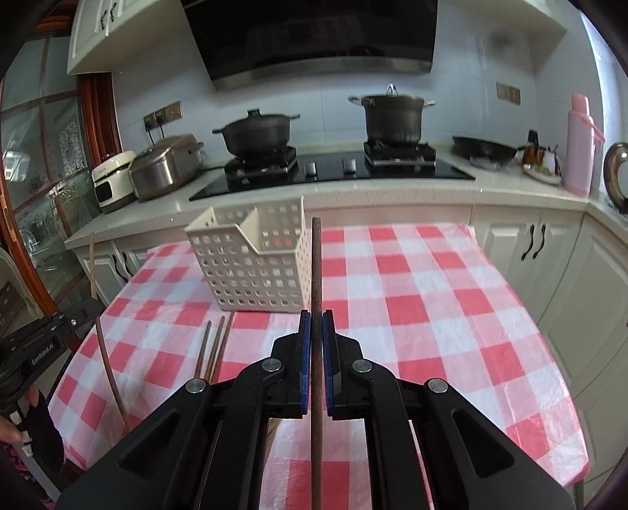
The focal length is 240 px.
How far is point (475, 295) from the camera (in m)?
0.320
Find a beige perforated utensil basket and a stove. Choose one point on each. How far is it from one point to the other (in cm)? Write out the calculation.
Beige perforated utensil basket: at (251, 252), depth ≈ 28.7 cm
Stove: at (378, 162), depth ≈ 66.7 cm
Difference across the image ≈ 38.7 cm
Depth difference = 66.7 − 28.7 = 38.0 cm
Straight-line distance = √(difference across the image² + depth difference²) = √(38.7² + 38.0²) = 54.2 cm
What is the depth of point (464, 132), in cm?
87.9
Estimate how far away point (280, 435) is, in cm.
19.5
